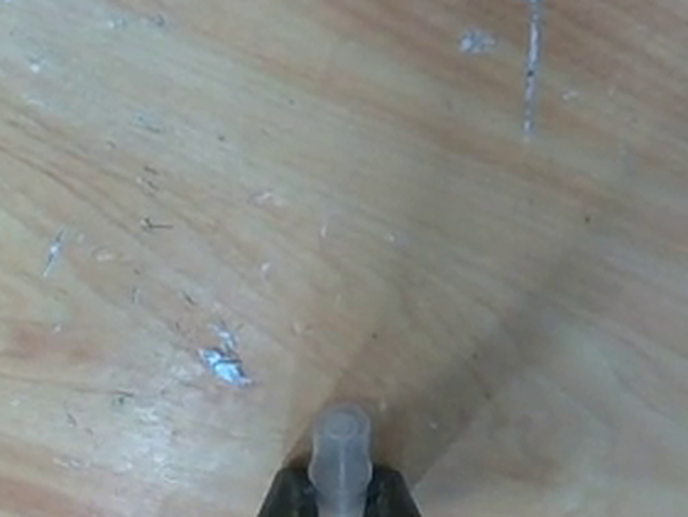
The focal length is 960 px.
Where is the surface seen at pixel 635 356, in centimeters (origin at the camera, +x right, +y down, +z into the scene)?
(4.0, 1.3, 12.9)

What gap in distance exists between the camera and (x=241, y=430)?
0.14 meters

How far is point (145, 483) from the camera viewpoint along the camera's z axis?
0.491 ft

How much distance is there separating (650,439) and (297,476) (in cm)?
5.3

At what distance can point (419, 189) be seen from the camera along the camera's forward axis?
4.52 inches

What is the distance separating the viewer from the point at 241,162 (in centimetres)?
11.3

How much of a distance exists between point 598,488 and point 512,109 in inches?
2.68

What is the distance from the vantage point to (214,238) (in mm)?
120

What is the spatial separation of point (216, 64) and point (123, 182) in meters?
0.02

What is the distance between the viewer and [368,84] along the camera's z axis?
10.7 cm

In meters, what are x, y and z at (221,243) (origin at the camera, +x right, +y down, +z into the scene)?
(-0.015, -0.002, 0.120)

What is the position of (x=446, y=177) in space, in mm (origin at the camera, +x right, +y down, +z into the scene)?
(12, -9, 113)

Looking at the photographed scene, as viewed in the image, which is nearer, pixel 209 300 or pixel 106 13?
pixel 106 13

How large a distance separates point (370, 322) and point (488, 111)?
34mm

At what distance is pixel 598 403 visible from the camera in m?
0.13

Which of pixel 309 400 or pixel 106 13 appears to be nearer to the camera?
pixel 106 13

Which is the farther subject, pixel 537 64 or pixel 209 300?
pixel 209 300

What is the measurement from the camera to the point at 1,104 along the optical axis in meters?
0.11

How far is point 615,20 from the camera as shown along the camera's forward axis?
10.1 cm

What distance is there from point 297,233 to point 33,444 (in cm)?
5.9
